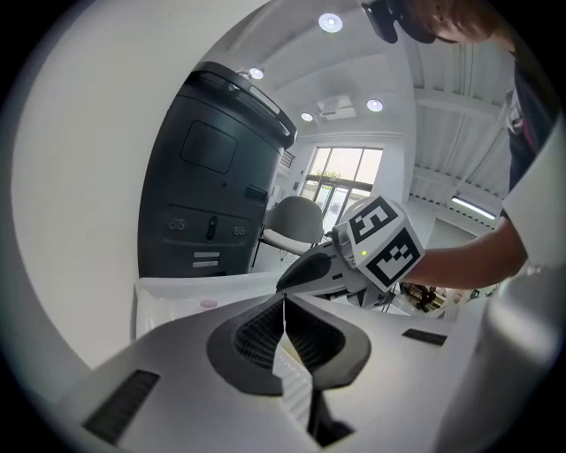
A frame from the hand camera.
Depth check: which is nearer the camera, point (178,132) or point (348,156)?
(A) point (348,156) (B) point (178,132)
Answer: B
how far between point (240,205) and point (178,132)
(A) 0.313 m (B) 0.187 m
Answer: A
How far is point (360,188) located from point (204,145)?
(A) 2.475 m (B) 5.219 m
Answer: B
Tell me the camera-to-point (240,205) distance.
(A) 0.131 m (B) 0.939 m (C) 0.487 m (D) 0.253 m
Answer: C
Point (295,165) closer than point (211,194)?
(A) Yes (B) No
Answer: B
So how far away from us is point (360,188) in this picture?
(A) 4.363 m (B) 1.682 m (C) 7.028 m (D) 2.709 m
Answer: A
